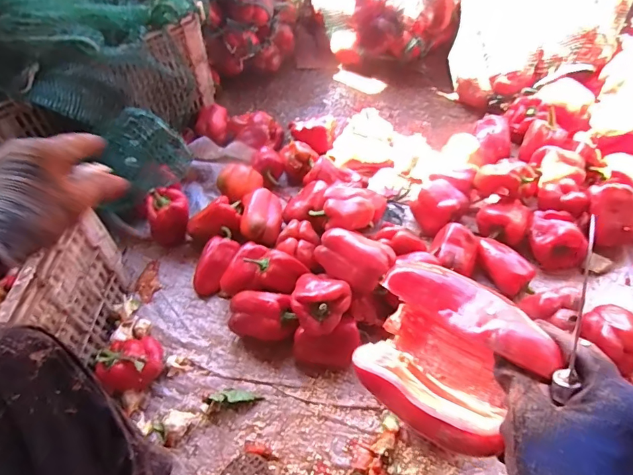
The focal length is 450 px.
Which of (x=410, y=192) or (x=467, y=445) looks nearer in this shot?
(x=467, y=445)

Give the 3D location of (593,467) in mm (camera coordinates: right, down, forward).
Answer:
(131, 109, 212)

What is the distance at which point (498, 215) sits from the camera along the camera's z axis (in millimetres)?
866

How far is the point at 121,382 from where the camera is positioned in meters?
0.704

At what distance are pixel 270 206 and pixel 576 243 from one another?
589 mm

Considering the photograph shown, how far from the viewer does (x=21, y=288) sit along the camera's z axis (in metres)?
0.580

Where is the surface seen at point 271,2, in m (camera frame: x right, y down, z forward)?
(-0.120, -0.627, 1.183)

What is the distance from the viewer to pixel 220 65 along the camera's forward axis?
4.039 ft

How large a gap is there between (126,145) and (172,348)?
0.395 m

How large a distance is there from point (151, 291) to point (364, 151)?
1.834ft

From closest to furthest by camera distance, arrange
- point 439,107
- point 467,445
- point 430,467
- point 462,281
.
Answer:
point 467,445 < point 462,281 < point 430,467 < point 439,107

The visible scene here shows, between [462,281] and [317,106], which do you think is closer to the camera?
[462,281]

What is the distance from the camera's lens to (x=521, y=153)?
99.8cm

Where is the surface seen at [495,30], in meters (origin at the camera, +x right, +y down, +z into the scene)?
(0.436, -0.506, 1.088)

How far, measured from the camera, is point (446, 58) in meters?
1.216

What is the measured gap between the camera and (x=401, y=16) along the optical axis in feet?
3.804

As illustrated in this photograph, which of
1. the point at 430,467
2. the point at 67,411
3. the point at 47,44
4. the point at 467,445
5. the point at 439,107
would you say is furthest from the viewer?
the point at 439,107

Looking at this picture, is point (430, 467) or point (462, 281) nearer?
point (462, 281)

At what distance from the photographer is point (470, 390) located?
0.304m

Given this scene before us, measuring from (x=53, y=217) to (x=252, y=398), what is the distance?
505 millimetres

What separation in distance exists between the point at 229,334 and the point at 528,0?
1122mm

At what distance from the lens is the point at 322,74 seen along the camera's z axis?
1.310 metres

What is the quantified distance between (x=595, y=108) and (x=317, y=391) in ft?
2.870
